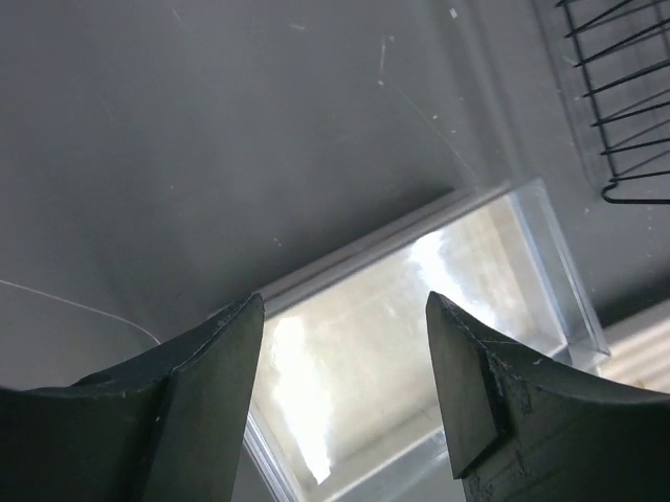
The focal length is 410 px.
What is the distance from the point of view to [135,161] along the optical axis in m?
0.290

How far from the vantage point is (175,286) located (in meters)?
0.301

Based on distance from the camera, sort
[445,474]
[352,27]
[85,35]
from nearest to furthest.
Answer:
[85,35] → [352,27] → [445,474]

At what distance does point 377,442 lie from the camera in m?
0.292

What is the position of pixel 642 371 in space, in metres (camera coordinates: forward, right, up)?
(0.388, 0.290, -0.115)

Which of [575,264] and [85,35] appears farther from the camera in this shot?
[575,264]

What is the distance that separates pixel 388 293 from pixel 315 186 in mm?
102

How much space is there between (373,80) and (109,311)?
26.7 centimetres

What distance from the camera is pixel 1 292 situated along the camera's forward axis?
274 millimetres

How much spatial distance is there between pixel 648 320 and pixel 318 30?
40.3 cm

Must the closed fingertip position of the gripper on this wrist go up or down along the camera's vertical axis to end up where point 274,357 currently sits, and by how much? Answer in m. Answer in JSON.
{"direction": "down", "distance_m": 0.052}

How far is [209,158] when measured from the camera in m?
0.302

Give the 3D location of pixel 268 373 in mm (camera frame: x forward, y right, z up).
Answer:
(276, -49, -83)

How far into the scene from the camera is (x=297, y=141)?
12.50 inches

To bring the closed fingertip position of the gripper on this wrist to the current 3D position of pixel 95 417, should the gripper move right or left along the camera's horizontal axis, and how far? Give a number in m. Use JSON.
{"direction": "left", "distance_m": 0.032}

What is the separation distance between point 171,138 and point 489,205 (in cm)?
23.6

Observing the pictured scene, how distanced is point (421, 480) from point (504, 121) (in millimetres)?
328

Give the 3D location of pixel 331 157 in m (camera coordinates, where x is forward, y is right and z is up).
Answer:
(0.325, -0.007, 0.075)

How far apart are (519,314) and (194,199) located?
0.266 m

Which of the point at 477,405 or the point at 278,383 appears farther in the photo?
the point at 278,383

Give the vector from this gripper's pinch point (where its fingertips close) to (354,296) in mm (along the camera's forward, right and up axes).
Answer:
(139, 9, -12)

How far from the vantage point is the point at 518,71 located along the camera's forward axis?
0.362 metres

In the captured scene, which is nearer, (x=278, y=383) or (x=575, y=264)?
(x=278, y=383)

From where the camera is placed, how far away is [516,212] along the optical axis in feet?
0.937

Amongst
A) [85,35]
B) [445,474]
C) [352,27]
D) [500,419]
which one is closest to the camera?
[500,419]

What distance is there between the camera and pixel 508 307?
12.64 inches

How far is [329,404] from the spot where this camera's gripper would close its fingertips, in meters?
0.166
